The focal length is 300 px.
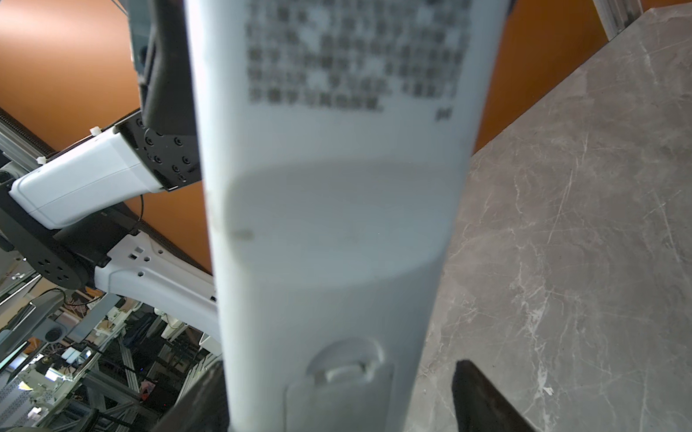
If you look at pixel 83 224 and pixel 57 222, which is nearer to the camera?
pixel 57 222

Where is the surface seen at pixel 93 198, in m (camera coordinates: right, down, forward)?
(-0.218, -0.015, 0.256)

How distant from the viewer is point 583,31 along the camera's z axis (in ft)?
1.93

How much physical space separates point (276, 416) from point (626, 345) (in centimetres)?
31.3

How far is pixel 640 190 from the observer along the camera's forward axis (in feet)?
1.05

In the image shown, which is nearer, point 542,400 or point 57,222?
point 542,400

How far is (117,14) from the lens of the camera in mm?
522

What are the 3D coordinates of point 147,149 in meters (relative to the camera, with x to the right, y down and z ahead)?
(-0.141, -0.044, 0.209)

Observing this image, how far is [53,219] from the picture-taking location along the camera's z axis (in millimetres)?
283

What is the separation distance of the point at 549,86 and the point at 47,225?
2.782 feet

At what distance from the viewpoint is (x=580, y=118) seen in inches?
17.74

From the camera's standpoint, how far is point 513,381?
0.29m

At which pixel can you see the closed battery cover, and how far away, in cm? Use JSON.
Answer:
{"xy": [340, 411], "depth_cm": 6.6}

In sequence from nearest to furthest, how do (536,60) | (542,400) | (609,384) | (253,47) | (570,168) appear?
(253,47) → (609,384) → (542,400) → (570,168) → (536,60)

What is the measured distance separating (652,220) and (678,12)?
0.40m

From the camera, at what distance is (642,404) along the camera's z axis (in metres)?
0.22

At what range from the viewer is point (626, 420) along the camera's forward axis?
222 mm

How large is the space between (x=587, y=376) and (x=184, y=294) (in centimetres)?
41.6
